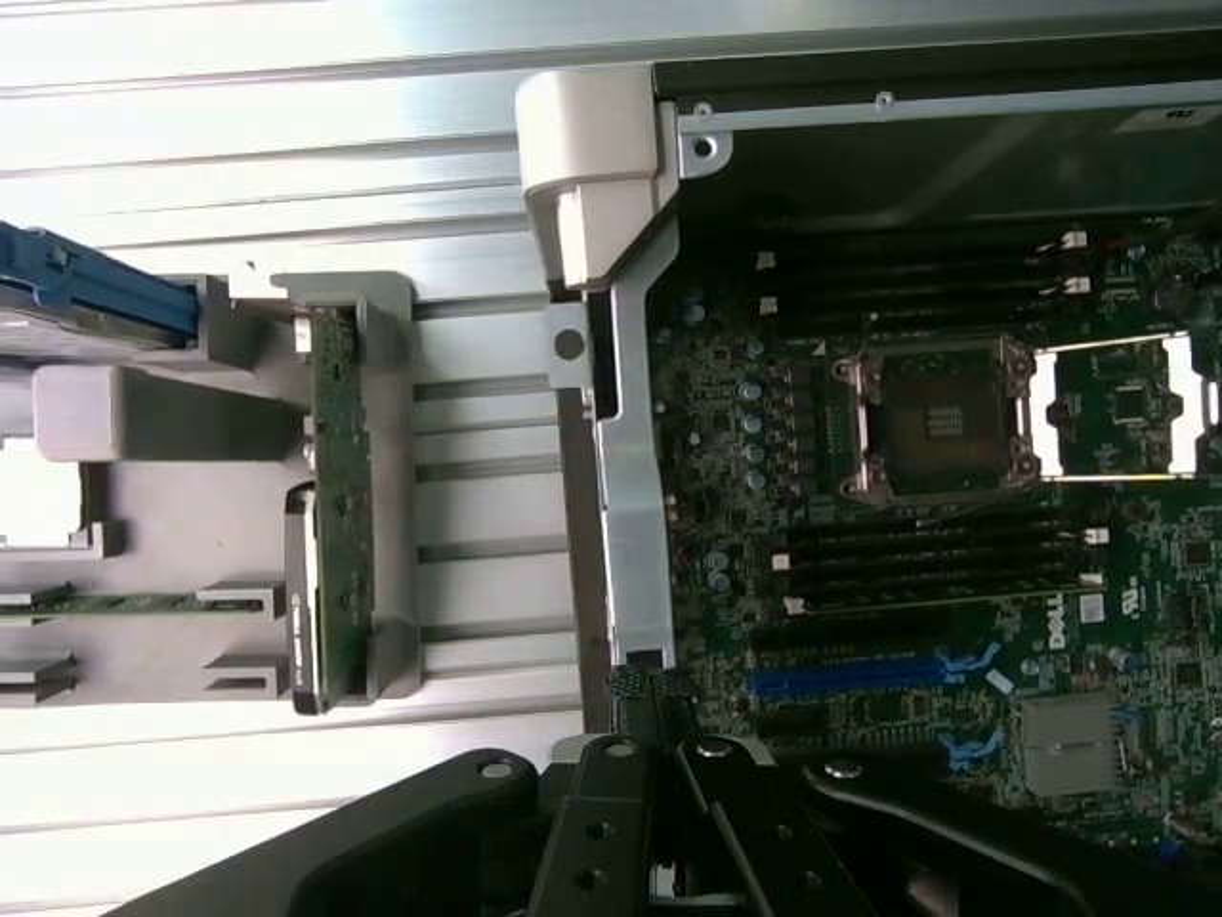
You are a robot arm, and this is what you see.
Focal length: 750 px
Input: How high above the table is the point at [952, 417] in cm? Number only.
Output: 1.6
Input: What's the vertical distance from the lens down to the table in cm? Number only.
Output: 36.9
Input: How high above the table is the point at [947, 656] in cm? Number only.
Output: 1.9
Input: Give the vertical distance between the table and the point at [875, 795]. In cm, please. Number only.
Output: 27.3
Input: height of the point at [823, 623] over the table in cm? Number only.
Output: 1.8
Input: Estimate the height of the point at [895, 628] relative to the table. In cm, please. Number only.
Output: 1.7
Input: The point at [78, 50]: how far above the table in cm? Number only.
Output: 0.0
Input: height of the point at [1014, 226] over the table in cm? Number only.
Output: 2.1
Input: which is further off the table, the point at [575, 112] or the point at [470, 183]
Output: point at [575, 112]
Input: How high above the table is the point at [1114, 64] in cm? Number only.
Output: 15.9
